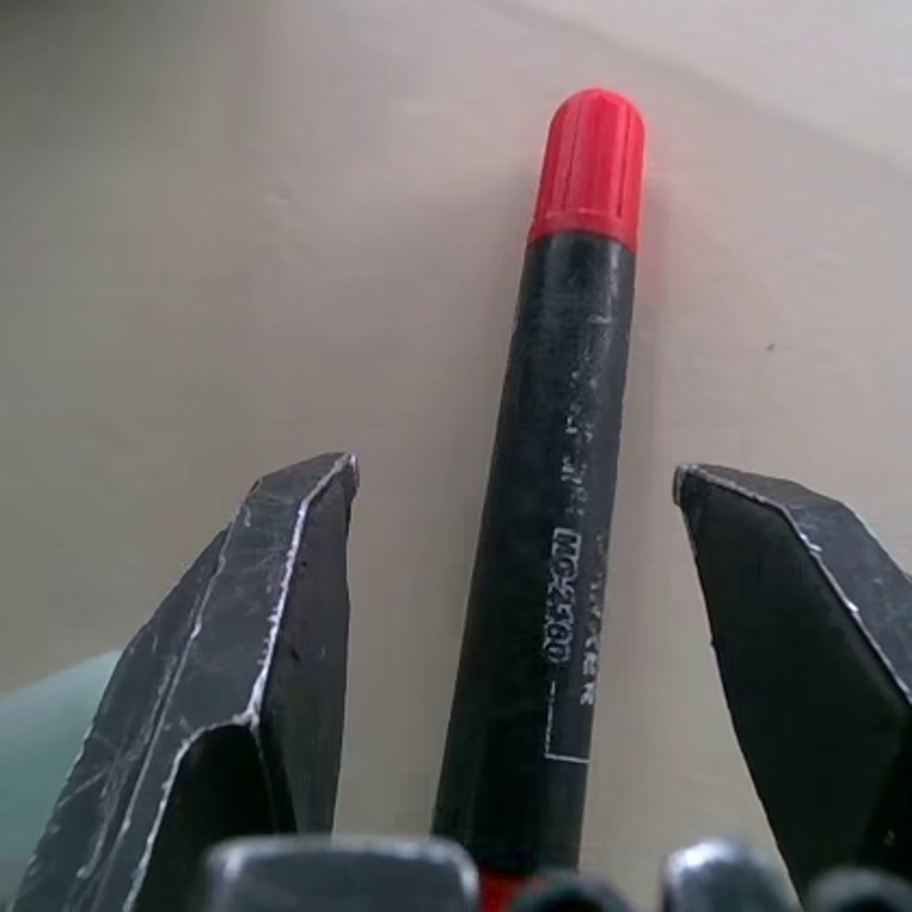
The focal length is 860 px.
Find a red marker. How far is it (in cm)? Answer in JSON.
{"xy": [514, 776], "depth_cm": 10.1}
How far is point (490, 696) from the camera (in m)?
0.105
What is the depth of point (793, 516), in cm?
7.6
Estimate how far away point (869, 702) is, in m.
0.062
